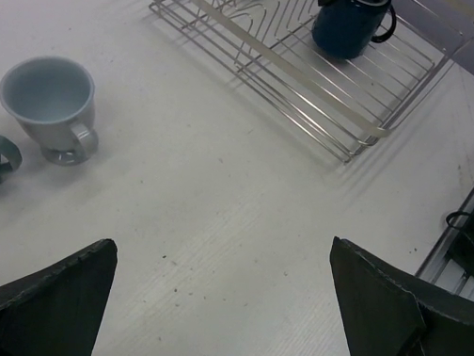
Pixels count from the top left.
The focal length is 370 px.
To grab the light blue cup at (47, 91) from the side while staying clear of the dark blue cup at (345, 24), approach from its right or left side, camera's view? left
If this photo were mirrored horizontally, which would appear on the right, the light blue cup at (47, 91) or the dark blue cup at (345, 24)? the light blue cup
